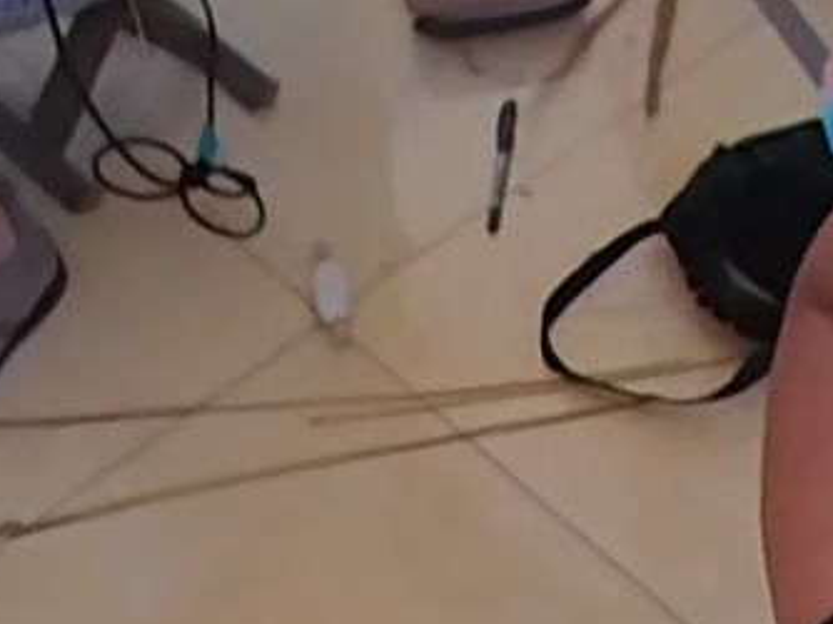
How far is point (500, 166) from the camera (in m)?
1.164
